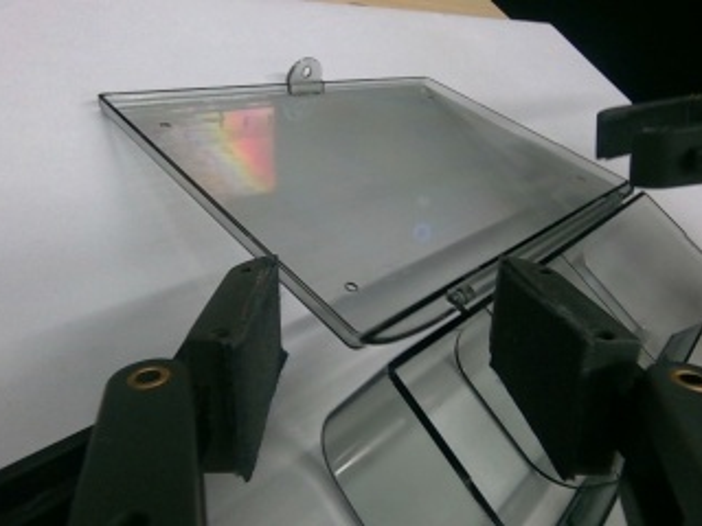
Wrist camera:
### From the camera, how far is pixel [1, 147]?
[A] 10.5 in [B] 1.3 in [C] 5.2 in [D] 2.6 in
[C]

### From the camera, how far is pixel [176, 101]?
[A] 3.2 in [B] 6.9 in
[B]

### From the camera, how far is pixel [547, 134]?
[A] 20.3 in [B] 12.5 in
[B]

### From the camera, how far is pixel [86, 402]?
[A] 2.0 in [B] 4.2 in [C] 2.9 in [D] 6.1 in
[B]

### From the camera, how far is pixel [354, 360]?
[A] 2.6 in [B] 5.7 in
[B]

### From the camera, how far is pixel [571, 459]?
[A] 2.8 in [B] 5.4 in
[A]

